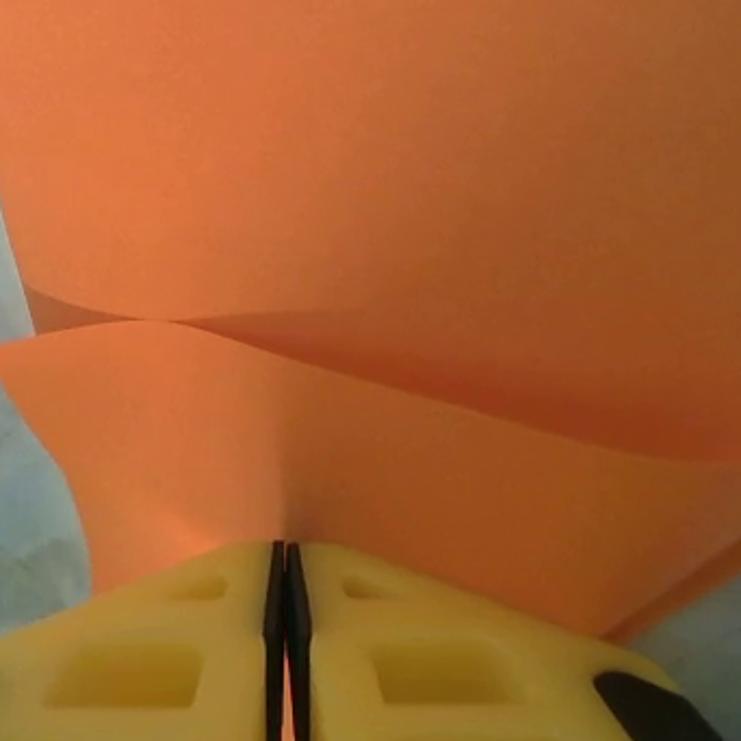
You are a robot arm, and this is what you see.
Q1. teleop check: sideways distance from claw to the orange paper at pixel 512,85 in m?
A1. 0.016 m right

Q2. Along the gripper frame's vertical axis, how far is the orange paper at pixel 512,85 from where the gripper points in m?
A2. 0.057 m up

